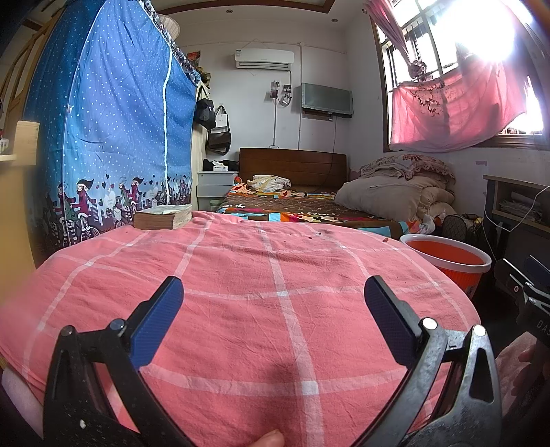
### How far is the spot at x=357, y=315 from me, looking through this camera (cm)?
15.2

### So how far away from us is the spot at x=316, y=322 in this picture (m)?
0.144

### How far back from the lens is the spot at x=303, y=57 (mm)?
2344

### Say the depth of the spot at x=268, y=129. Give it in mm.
2580

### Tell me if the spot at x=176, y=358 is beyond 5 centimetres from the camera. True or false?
true

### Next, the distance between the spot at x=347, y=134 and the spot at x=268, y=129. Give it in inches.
42.8

